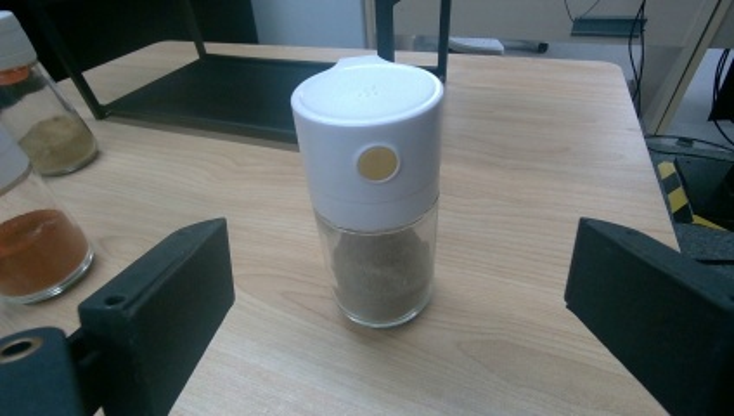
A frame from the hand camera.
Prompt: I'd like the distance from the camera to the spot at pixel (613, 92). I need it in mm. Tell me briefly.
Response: The camera sees the spot at pixel (613, 92) at a depth of 453 millimeters.

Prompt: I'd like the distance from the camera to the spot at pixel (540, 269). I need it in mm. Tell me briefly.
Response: The camera sees the spot at pixel (540, 269) at a depth of 250 millimeters.

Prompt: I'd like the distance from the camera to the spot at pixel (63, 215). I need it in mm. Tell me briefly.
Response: The camera sees the spot at pixel (63, 215) at a depth of 262 millimeters.

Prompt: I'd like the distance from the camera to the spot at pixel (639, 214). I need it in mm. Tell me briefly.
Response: The camera sees the spot at pixel (639, 214) at a depth of 284 millimeters.

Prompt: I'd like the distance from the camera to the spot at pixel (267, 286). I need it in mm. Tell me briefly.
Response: The camera sees the spot at pixel (267, 286) at a depth of 257 millimeters.

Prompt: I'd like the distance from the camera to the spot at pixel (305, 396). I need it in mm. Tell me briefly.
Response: The camera sees the spot at pixel (305, 396) at a depth of 196 millimeters.

